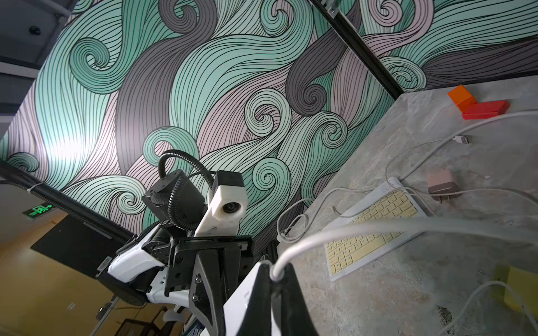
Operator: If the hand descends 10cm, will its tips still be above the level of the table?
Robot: Yes
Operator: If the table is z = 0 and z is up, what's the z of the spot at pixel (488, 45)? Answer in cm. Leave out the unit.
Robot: 3.0
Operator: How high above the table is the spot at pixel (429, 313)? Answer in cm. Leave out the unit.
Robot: 0.0
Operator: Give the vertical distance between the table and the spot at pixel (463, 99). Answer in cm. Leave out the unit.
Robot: 1.5
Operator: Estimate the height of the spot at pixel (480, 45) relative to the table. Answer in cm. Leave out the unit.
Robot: 3.5
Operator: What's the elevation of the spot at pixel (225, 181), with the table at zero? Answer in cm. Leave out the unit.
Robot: 33.6
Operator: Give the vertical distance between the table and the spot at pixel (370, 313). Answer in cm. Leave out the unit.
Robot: 0.0
